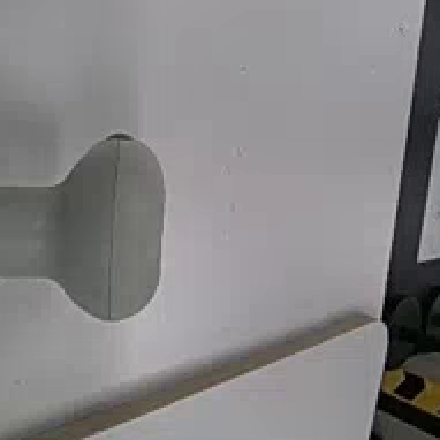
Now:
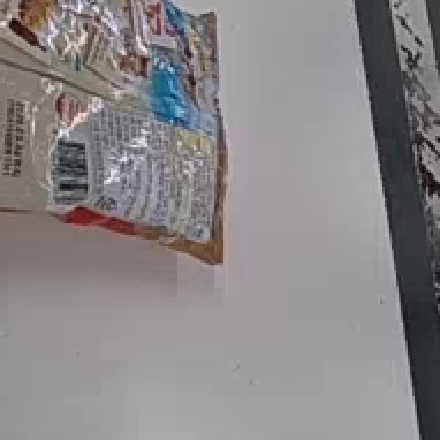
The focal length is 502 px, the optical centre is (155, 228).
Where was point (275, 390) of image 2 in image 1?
[271, 86]
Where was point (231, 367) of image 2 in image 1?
[229, 46]
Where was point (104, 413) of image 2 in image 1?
[84, 52]
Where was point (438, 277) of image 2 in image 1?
out of view
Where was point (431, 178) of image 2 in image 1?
out of view
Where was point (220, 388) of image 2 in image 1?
[213, 65]
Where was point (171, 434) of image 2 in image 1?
[155, 97]
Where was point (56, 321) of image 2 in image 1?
out of view
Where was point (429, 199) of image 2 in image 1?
out of view
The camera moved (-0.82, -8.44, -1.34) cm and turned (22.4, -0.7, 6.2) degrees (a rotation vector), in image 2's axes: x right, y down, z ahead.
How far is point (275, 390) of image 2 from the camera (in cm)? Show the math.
Match in image 1: (271, 86)
Lens distortion: small
Corrected for the turn = (271, 86) rotated by (-22.4, 0.7, -6.2) degrees = (268, 274)
Parallax in y = 274 - 390 = -116 px
Pixels from centre = 274 - 228 = 46 px
Depth = (focal length * move down - pixels from centre * move ahead) / parallax = (502 * (-8.44) - 46 * (-1.34)) / (-116) = (-4236.88 - (-61.64)) / (-116) = -4175.24 / (-116) = 36.0 cm
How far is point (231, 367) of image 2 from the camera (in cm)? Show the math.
Match in image 1: (229, 46)
Lens distortion: small
Corrected for the turn = (229, 46) rotated by (-22.4, 0.7, -6.2) degrees = (222, 242)
Parallax in y = 242 - 367 = -125 px
Pixels from centre = 242 - 228 = 14 px
Depth = (focal length * move down - pixels from centre * move ahead) / parallax = (502 * (-8.44) - 14 * (-1.34)) / (-125) = (-4236.88 - (-18.76)) / (-125) = -4218.12 / (-125) = 33.7 cm
